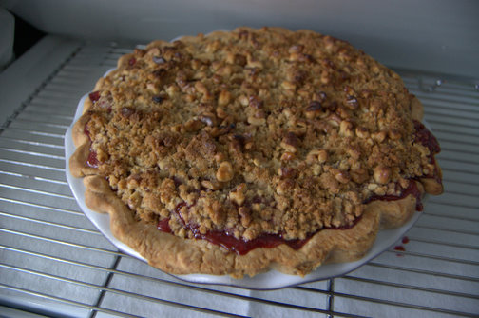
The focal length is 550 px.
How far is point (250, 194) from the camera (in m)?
0.371
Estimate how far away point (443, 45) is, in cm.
52.4
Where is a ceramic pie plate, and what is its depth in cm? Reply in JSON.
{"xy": [244, 282], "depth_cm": 34.5}
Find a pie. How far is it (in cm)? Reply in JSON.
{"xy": [252, 150], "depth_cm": 39.6}
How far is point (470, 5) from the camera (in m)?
0.481
